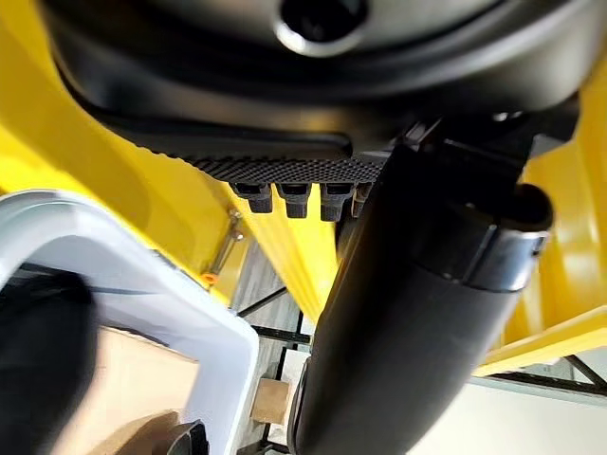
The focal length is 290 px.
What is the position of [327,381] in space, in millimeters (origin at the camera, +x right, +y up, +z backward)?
(3, -37, -74)

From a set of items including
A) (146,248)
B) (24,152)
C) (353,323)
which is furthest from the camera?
(24,152)

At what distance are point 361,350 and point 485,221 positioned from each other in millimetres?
38

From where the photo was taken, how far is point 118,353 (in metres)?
0.311

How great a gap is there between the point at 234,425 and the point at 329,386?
43.8 centimetres

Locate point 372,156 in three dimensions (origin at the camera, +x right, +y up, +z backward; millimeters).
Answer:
(12, 19, -65)

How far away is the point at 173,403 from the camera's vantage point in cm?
38.7

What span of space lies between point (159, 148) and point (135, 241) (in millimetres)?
203

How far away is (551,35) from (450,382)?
6.5cm

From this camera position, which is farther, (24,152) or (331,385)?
(24,152)

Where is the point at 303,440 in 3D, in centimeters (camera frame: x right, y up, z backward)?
(-0.5, -6.3, -9.0)

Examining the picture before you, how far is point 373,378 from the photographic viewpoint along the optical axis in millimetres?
67

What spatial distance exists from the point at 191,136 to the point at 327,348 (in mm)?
58

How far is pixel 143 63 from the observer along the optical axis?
0.048 meters

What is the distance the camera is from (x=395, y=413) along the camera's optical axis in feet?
0.231

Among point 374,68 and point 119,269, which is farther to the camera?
point 119,269

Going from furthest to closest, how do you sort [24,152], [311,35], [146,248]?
[24,152] → [146,248] → [311,35]

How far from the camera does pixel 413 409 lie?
0.069 m

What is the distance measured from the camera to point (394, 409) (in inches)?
2.75

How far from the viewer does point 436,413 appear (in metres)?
0.071

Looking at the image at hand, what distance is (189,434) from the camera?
377 millimetres

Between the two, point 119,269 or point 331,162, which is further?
point 119,269

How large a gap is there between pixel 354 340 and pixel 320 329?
1.4 centimetres
